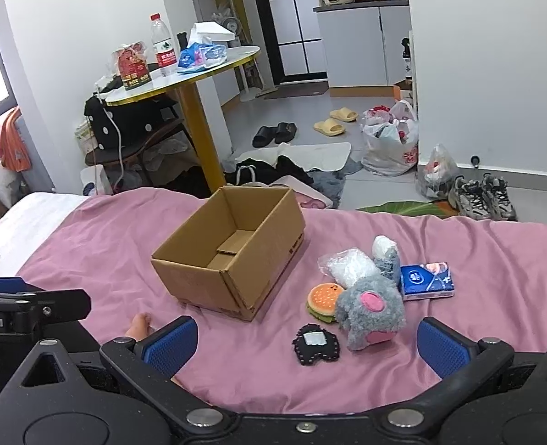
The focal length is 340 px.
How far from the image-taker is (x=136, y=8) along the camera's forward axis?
1400 millimetres

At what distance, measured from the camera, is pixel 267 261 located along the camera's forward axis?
1.553 feet

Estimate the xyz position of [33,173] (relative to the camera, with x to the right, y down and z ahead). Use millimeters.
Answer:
(-1637, -346, 1889)

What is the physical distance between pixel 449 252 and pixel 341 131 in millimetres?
1609

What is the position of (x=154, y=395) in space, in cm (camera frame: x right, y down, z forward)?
(-2.6, 3.6, 6.3)

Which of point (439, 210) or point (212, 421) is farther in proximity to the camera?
point (439, 210)

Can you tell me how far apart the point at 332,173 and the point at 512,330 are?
132.8cm

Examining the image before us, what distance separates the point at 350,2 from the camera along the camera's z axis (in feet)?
6.873

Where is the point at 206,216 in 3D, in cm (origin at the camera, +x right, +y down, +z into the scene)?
(-11.5, -1.1, 58.0)

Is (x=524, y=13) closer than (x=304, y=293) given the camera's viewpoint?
No

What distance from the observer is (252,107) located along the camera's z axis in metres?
2.834

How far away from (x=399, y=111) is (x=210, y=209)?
1223 mm

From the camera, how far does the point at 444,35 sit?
40.89 inches

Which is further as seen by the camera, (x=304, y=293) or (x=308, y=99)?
(x=308, y=99)

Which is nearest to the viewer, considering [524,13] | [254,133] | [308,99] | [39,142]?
[524,13]

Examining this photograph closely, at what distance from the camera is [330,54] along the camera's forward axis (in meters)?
2.372

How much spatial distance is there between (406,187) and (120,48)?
4.085ft

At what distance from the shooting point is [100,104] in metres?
1.309

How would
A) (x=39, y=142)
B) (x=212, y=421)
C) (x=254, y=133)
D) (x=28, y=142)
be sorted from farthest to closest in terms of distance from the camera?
(x=254, y=133)
(x=28, y=142)
(x=39, y=142)
(x=212, y=421)

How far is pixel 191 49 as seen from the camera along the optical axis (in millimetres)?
899

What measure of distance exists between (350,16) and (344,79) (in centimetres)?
51.7

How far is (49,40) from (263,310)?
5.523ft

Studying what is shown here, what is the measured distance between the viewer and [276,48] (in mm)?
2996
